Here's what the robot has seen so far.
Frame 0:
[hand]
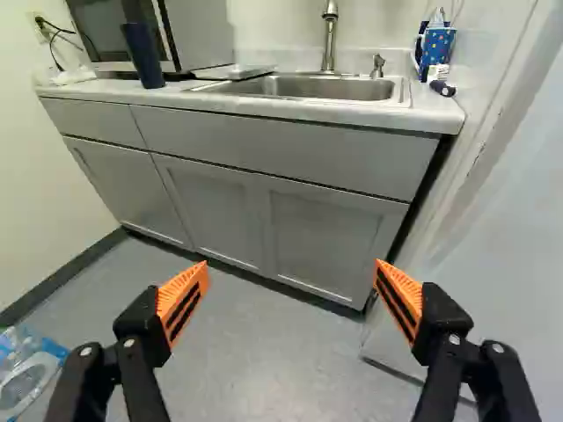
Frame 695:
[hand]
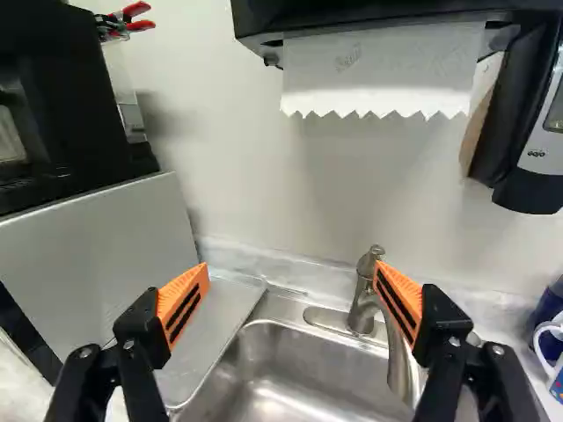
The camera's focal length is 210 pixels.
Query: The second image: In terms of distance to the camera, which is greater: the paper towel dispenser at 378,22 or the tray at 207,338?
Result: the tray
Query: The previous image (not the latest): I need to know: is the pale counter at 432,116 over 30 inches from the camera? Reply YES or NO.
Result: NO
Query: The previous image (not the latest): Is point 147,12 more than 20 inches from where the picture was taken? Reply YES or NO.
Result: YES
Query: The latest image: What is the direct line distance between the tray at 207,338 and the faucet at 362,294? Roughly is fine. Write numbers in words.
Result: thirteen inches
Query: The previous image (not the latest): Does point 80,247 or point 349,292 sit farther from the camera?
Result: point 80,247
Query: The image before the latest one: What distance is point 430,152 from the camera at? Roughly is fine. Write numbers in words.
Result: seventeen inches
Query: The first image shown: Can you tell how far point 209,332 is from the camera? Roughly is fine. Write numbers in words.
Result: thirty-two inches
